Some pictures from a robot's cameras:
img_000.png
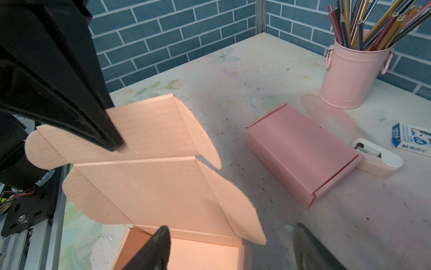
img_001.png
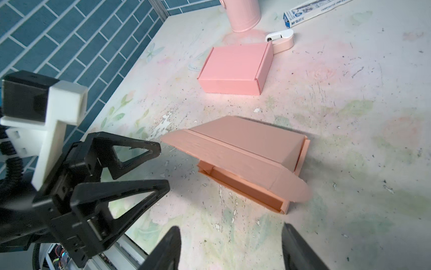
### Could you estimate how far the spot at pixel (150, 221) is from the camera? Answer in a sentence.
From the look of it, the spot at pixel (150, 221) is 33.8cm from the camera.

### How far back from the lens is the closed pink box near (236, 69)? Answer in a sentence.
The camera sees the closed pink box near (236, 69) at a depth of 36.7cm.

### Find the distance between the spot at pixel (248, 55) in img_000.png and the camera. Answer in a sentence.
The spot at pixel (248, 55) in img_000.png appears at a camera distance of 58.1cm.

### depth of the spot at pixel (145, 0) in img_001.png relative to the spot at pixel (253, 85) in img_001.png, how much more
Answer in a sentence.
The spot at pixel (145, 0) in img_001.png sits deeper in the scene than the spot at pixel (253, 85) in img_001.png, by 42.2cm.

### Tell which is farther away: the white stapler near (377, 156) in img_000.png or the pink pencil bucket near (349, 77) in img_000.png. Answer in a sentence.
As for the white stapler near (377, 156) in img_000.png and the pink pencil bucket near (349, 77) in img_000.png, the farther away is the pink pencil bucket.

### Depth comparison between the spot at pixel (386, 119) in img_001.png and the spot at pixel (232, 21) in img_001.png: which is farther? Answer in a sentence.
Between the spot at pixel (386, 119) in img_001.png and the spot at pixel (232, 21) in img_001.png, the greater distance from the camera belongs to the spot at pixel (232, 21) in img_001.png.

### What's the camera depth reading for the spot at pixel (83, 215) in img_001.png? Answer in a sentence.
The depth of the spot at pixel (83, 215) in img_001.png is 15.2cm.

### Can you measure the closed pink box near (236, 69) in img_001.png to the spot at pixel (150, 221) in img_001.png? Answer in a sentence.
Going straight from the closed pink box near (236, 69) in img_001.png to the spot at pixel (150, 221) in img_001.png covers 33.6cm.

